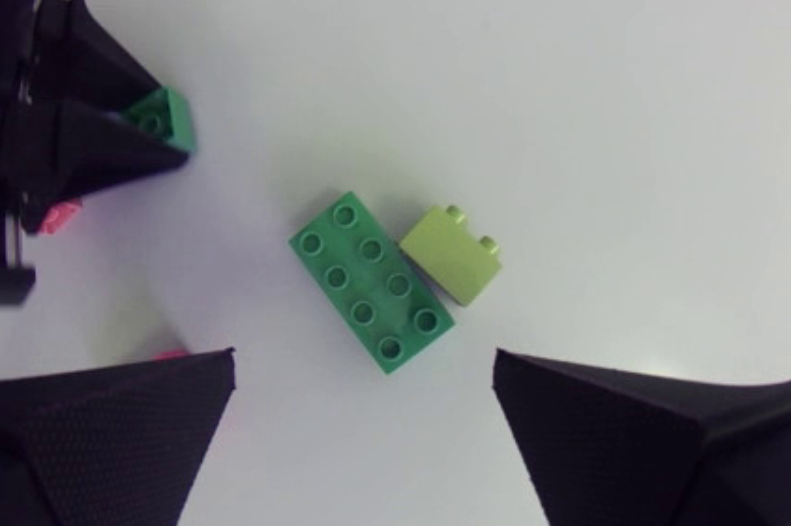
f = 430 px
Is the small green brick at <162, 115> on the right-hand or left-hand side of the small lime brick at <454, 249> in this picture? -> Left
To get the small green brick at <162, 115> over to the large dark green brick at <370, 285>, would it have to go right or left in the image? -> Right
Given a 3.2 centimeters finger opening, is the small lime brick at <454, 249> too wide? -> No
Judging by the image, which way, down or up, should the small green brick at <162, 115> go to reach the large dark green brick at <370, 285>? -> Down
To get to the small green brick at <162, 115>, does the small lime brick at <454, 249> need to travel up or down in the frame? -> Up
